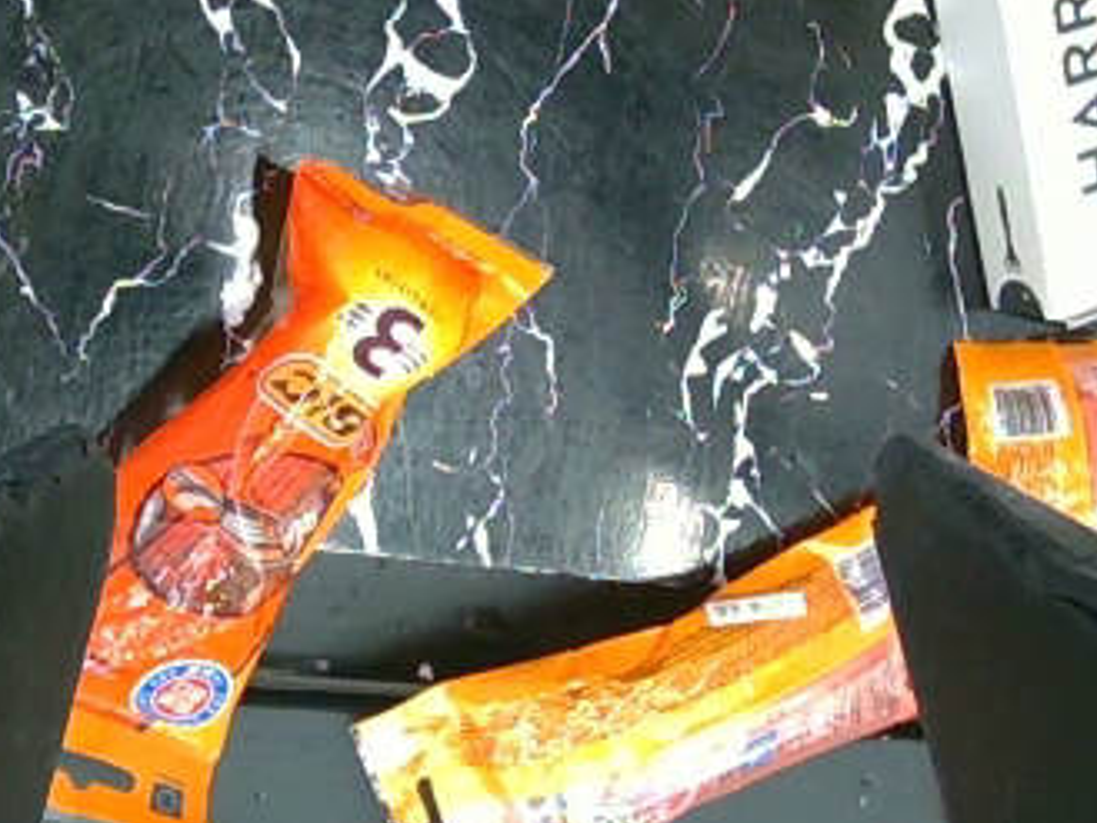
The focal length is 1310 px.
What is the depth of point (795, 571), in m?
0.395
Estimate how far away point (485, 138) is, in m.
0.358
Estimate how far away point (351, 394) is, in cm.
31.1
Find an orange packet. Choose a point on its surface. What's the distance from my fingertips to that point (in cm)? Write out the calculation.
Where the fingertips would meet: at (501, 467), depth ≈ 14.9 cm
Orange packet: at (235, 488), depth ≈ 30.5 cm
Forward = object depth - fingertip depth = 30.5 - 14.9 = 15.6 cm
Right of the fingertips ≈ -6.5 cm
Down from the fingertips ≈ 2.5 cm
Distance = sqrt(forward^2 + right^2 + down^2) = sqrt(15.6^2 + (-6.5)^2 + 2.5^2) = 17.1 cm
